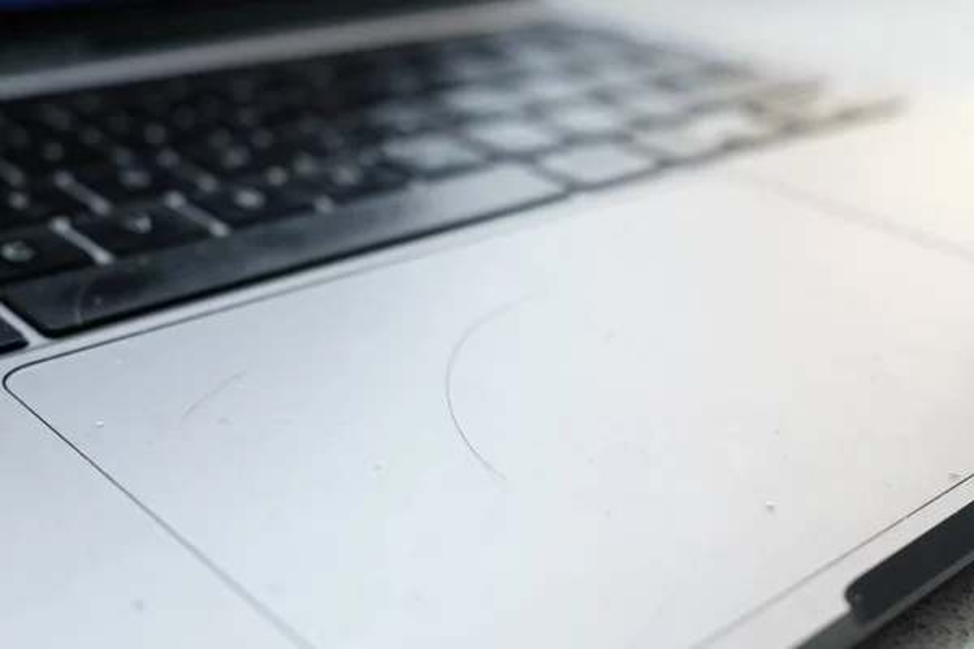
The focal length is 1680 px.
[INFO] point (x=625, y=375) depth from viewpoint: 20.0 cm
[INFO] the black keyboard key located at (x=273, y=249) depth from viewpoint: 22.7 cm
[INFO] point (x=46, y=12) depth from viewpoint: 29.1 cm
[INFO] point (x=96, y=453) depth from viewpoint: 18.3 cm
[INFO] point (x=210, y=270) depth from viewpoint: 22.1 cm
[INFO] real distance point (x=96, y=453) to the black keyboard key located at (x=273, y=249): 5.3 cm
